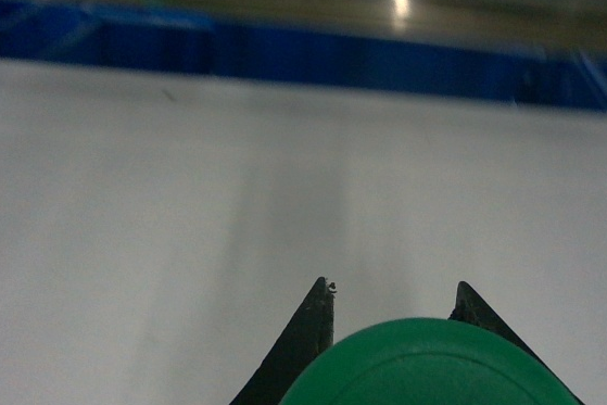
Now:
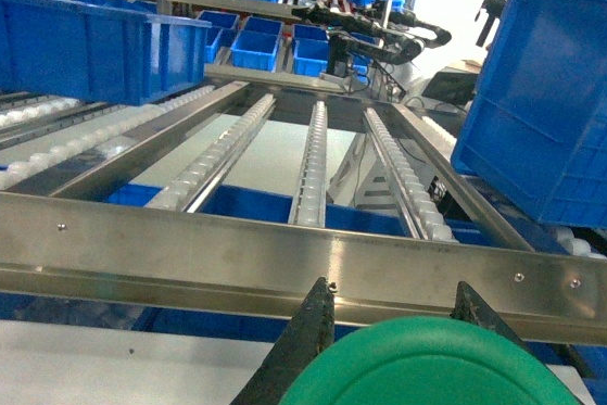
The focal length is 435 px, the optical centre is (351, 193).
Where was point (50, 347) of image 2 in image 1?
[69, 91]
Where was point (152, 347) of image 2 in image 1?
[195, 93]
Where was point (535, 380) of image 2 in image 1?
on the gripper
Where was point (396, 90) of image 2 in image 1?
out of view
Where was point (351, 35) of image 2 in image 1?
out of view
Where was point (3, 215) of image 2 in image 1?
out of view
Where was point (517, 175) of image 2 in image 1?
out of view
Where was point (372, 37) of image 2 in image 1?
out of view
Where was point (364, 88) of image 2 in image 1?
out of view
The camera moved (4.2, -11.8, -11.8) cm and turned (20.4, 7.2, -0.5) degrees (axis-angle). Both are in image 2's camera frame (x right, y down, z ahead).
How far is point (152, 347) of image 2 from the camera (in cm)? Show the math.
In image 1: (195, 93)
Lens distortion: small
Corrected for the turn = (195, 93) rotated by (-20.4, -7.2, 0.5) degrees = (133, 247)
Disparity in y = 247 - 347 = -100 px
Pixels from centre = 247 - 193 = 54 px
Depth = (focal length * move down - pixels from centre * move ahead) / disparity = (435 * (-11.8) - 54 * (-11.8)) / (-100) = (-5133 - (-637.2)) / (-100) = -4495.8 / (-100) = 45.0 cm
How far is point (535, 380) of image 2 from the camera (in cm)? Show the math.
In image 1: it moves with the camera, so can't triangulate
Depth ≈ 6.8 cm
